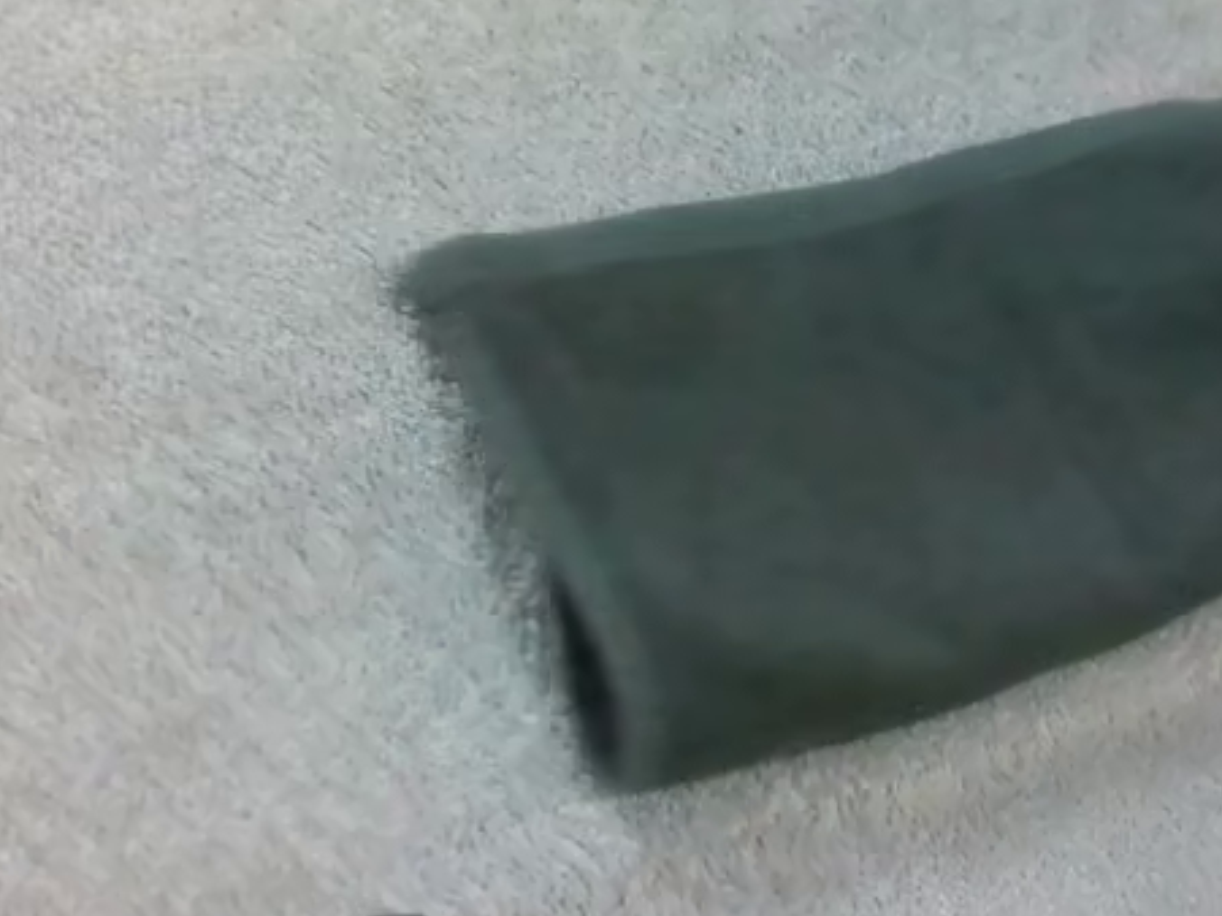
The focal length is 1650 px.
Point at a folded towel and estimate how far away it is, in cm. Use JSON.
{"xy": [1001, 437], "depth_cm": 42.0}
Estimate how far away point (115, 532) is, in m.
0.320
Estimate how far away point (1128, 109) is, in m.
0.479
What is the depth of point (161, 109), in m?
0.352
